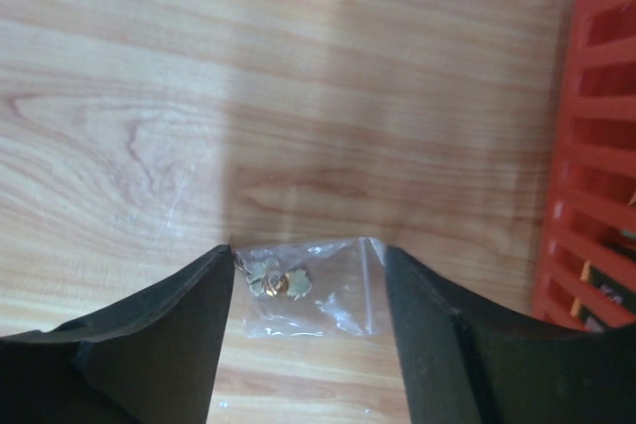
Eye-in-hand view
Q: How big is the sideways gap from the hand to the red basket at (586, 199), and which way (metres)?
A: right 0.094 metres
